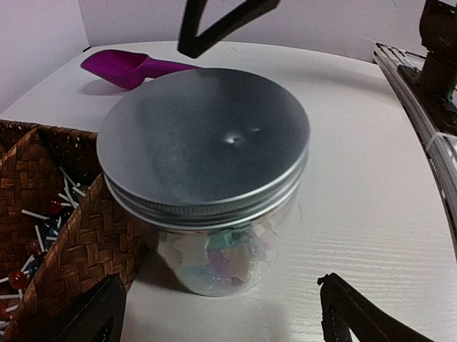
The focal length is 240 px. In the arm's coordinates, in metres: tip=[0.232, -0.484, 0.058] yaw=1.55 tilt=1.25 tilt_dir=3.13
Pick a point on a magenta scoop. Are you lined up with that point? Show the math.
Magenta scoop: at (121, 67)
Where the gripper would land if it went straight down: (224, 314)
Gap right in the image ≈ -0.152 m
Gap up in the image ≈ 0.309 m
Image right, in the arm's axes = (cos(yaw), sin(yaw)) = (cos(1.55), sin(1.55)) = (0.021, 1.000)
Image up, in the arm's axes = (-sin(yaw), cos(yaw)) = (-1.000, 0.021)
Move = gap right · image right + gap up · image up = -0.152 · (0.021, 1.000) + 0.309 · (-1.000, 0.021) = (-0.312, -0.146) m
Goal = tip + move = (0.232, -0.484) + (-0.312, -0.146) = (-0.080, -0.630) m
Length of the move = √((-0.312)² + (-0.146)²) = 0.344 m
Lined up (within 0.02 m)? 0.344 ≥ 0.02, so no
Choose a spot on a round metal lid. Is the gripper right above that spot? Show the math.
Round metal lid: at (202, 137)
Where the gripper would land if it went straight down: (224, 314)
Gap right in the image ≈ -0.005 m
Gap up in the image ≈ 0.036 m
Image right, in the arm's axes = (cos(yaw), sin(yaw)) = (cos(1.55), sin(1.55)) = (0.021, 1.000)
Image up, in the arm's axes = (-sin(yaw), cos(yaw)) = (-1.000, 0.021)
Move = gap right · image right + gap up · image up = -0.005 · (0.021, 1.000) + 0.036 · (-1.000, 0.021) = (-0.036, -0.004) m
Goal = tip + move = (0.232, -0.484) + (-0.036, -0.004) = (0.196, -0.488) m
Length of the move = √((-0.036)² + (-0.004)²) = 0.036 m
Lined up (within 0.02 m)? 0.036 ≥ 0.02, so no
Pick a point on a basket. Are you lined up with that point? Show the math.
Basket: at (98, 244)
Where the gripper would land if it went straight down: (224, 314)
Gap right in the image ≈ -0.058 m
Gap up in the image ≈ 0.018 m
Image right, in the arm's axes = (cos(yaw), sin(yaw)) = (cos(1.55), sin(1.55)) = (0.021, 1.000)
Image up, in the arm's axes = (-sin(yaw), cos(yaw)) = (-1.000, 0.021)
Move = gap right · image right + gap up · image up = -0.058 · (0.021, 1.000) + 0.018 · (-1.000, 0.021) = (-0.019, -0.058) m
Goal = tip + move = (0.232, -0.484) + (-0.019, -0.058) = (0.213, -0.542) m
Length of the move = √((-0.019)² + (-0.058)²) = 0.061 m
Lined up (within 0.02 m)? 0.061 ≥ 0.02, so no
